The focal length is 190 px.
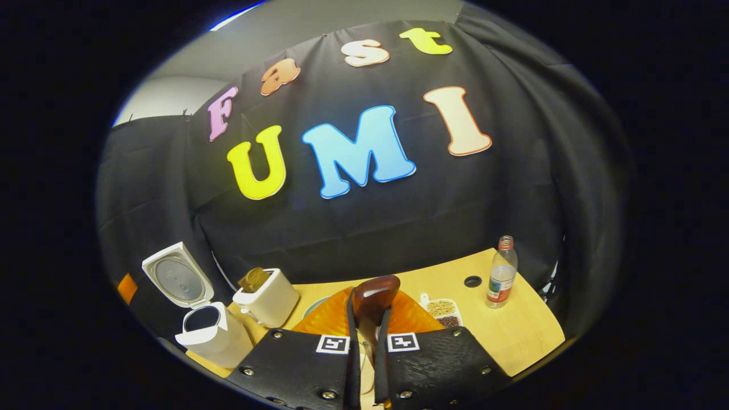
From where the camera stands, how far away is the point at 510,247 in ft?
0.869

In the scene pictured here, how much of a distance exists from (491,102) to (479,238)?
0.618 m

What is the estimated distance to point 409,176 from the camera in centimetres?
60.5

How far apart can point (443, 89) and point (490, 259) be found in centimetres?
71.3

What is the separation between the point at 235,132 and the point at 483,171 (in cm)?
107.4

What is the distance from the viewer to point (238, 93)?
0.587 metres

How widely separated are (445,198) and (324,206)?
439 mm

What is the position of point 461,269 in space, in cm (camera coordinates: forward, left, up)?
(51.1, -31.0, -22.4)

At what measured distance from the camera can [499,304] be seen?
0.286 meters

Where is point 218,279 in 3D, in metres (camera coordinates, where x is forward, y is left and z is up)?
(0.664, 0.781, -0.426)

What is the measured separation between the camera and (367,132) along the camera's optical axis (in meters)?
0.592

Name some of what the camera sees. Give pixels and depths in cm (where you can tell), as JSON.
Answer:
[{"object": "wooden spoon", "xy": [371, 299], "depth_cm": 9.4}, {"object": "table", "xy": [512, 330]}, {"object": "bottle", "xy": [500, 273], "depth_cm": 27.1}, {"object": "rice cooker", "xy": [211, 336]}]

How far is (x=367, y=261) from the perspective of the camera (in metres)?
0.698

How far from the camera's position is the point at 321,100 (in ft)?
1.900

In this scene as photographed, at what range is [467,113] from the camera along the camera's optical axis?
50.9 centimetres

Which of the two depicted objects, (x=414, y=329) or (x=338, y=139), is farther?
(x=338, y=139)

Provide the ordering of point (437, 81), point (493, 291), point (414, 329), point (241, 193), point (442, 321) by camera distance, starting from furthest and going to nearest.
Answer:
1. point (241, 193)
2. point (437, 81)
3. point (442, 321)
4. point (493, 291)
5. point (414, 329)

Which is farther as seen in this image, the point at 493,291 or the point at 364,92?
the point at 364,92
